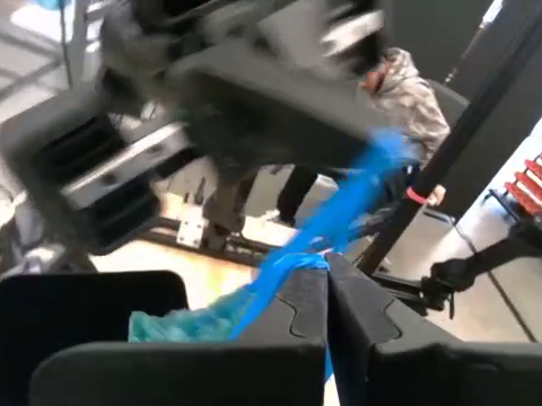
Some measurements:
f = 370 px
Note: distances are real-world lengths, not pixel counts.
Measured point to point, pixel (8, 140) and pixel (102, 151) are 3.0 cm apart.
Depth-wise, of pixel (325, 221) and pixel (102, 151), the nearer is pixel (325, 221).
The direct distance between pixel (325, 221) and pixel (278, 79) works out to 5.4 cm.
Pixel (189, 378) lies at a distance from pixel (97, 152) of about 13.3 cm.
Pixel (278, 79) is at a depth of 13.1 cm.
